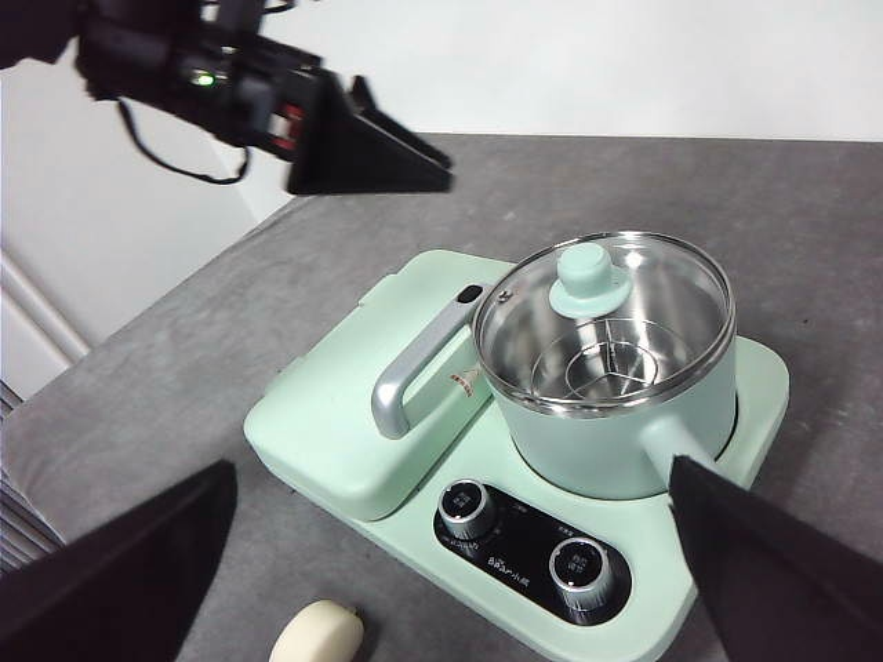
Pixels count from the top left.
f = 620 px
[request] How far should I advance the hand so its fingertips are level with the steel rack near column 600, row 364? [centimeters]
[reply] 26.5
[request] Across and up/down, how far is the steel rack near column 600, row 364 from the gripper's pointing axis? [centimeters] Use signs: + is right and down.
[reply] [9.6, 9.6]
